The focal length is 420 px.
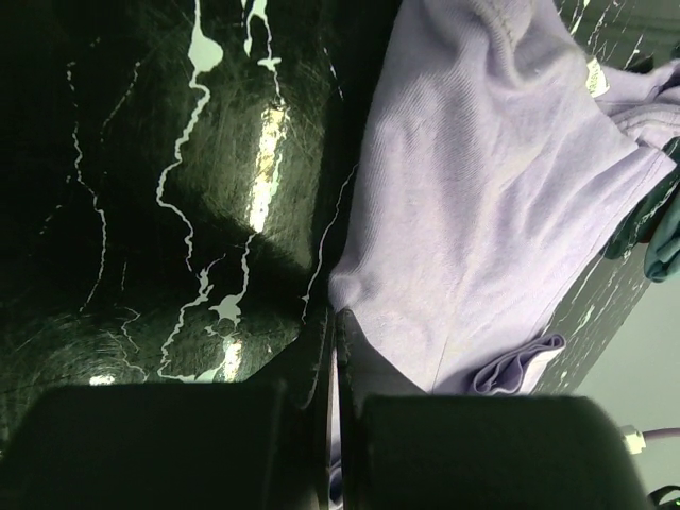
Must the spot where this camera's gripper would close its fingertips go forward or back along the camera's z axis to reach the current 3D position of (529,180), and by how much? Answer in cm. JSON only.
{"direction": "forward", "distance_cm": 2.2}

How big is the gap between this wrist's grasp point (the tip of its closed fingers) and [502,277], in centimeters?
9.4

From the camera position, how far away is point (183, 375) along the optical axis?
12.6 centimetres

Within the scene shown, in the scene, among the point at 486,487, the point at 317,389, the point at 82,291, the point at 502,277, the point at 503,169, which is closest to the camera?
the point at 486,487

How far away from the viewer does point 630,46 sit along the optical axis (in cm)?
19.2

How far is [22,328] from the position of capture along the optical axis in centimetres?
8.9

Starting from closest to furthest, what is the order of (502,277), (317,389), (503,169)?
(317,389), (503,169), (502,277)

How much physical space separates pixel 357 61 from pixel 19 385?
0.11 m

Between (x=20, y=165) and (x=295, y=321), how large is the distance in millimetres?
92

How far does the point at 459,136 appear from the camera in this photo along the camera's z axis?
0.13 metres

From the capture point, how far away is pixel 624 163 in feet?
0.68

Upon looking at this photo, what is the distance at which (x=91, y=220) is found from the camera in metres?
0.09

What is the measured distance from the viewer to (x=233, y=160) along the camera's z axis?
10.0 centimetres

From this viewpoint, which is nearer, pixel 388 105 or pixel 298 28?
pixel 298 28

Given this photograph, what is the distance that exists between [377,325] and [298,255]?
0.171 ft

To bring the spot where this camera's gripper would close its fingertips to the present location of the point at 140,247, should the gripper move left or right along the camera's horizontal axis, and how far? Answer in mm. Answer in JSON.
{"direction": "left", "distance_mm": 45}

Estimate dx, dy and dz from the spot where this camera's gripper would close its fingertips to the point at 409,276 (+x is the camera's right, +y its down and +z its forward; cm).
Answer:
(2.8, -1.2, 1.0)

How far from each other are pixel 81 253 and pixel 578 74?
0.17 metres

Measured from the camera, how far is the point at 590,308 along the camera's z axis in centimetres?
44.2

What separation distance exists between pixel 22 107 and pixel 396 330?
0.465ft

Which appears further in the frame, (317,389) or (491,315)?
(491,315)

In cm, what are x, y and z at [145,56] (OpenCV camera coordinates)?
(-3.7, -3.8, 7.7)

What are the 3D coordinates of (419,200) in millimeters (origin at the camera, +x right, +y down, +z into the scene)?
(26, -20, 139)

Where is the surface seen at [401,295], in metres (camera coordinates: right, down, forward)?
(0.023, 0.014, 0.162)

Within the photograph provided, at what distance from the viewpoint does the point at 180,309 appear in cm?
11.3

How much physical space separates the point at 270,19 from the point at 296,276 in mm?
74

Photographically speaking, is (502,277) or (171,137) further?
(502,277)
